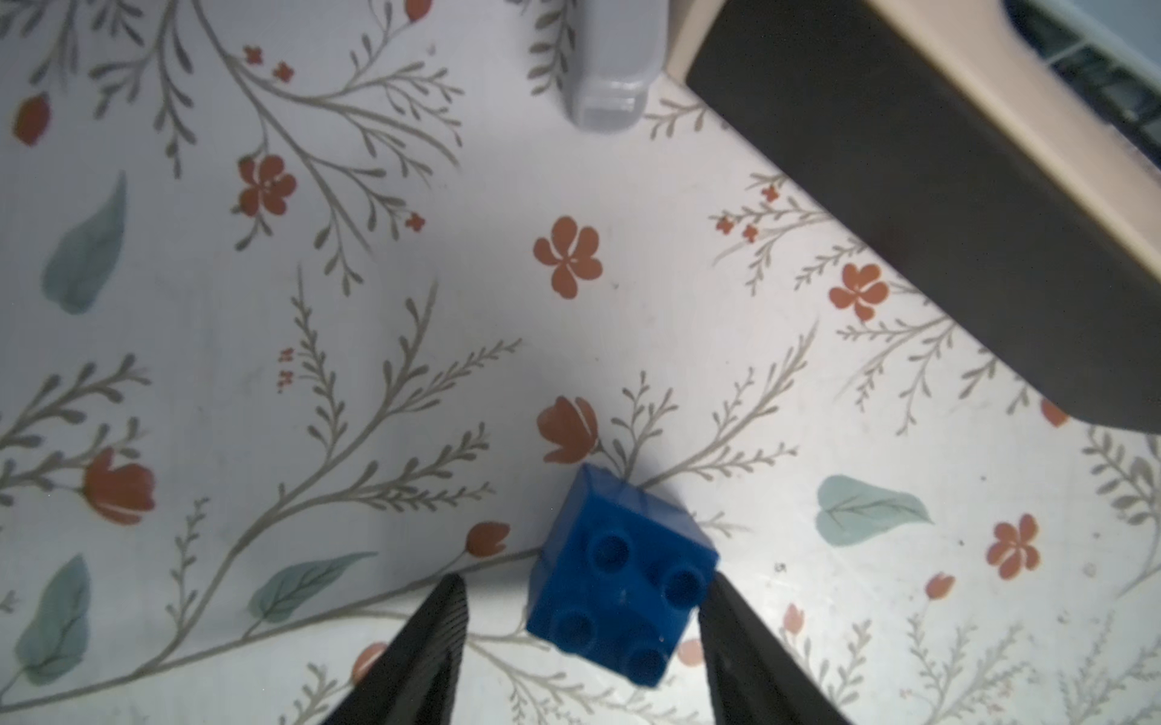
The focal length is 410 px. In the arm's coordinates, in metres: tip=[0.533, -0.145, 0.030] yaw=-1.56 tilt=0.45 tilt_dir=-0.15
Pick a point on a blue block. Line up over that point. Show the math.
Blue block: pixel (623, 572)
Spot straight below the gripper: (579, 592)
Error right in the image ≈ 0.008 m
Error up in the image ≈ 0.011 m
Image right, in the arm's axes = (cos(yaw), sin(yaw)) = (cos(-1.56), sin(-1.56)) = (0.011, -1.000)
Image up, in the arm's axes = (-sin(yaw), cos(yaw)) = (1.000, 0.011)
Move = error right × image right + error up × image up = 0.008 × (0.011, -1.000) + 0.011 × (1.000, 0.011) = (0.011, -0.008) m
Goal = tip + move = (0.533, -0.145) + (0.011, -0.008) = (0.544, -0.153) m
Distance to move = √(0.011² + (-0.008)²) = 0.014 m
Lined up before the move (within 0.02 m)? 0.014 < 0.02, so yes
